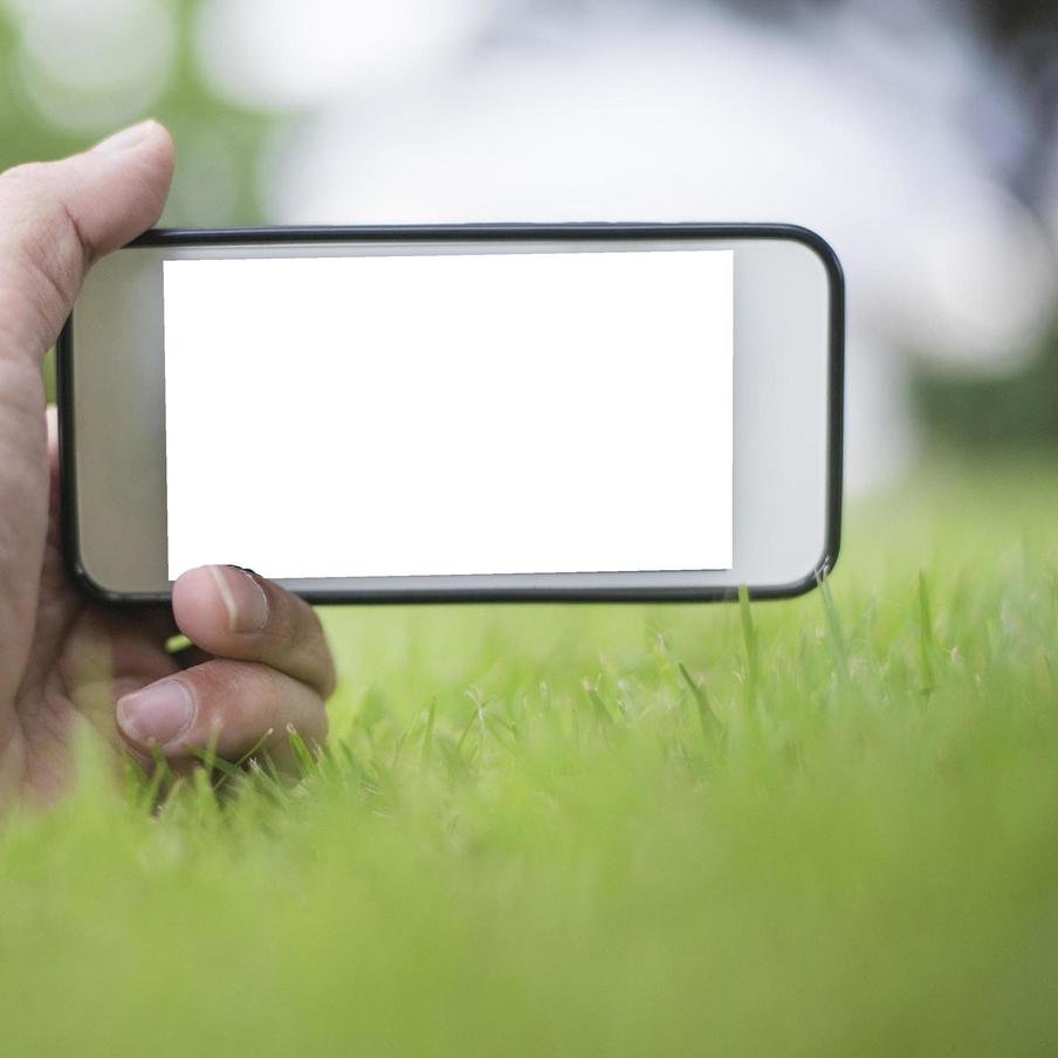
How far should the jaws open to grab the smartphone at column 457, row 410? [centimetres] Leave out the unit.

6.5

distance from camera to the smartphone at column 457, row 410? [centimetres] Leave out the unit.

30.4

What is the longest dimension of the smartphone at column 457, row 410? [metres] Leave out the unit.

0.137

